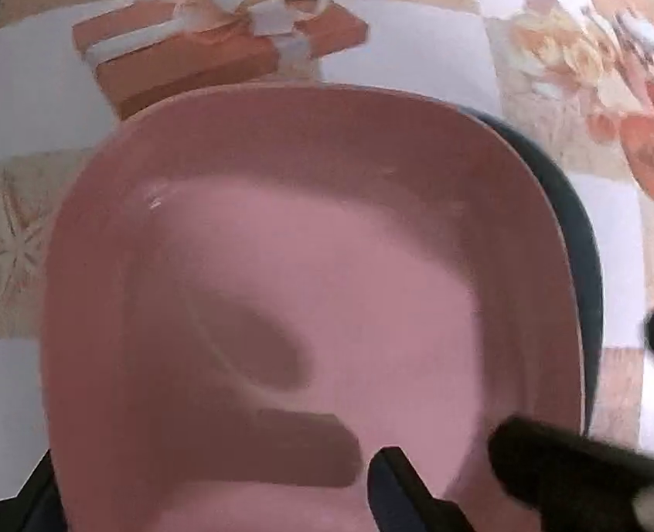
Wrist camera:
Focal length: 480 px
whats closer to the camera the point at (611, 380) or the point at (127, 192) -> point at (127, 192)
At what distance from the camera does the point at (170, 37) appear in centimetres? Round it. Just the number. -> 14
Quick one: depth of the point at (229, 355) in centimetres? Round it. Just the number. -> 12
I want to know how far the point at (276, 304) is from the camera. (Unit: centimetres) Round it. Just the number. -> 13
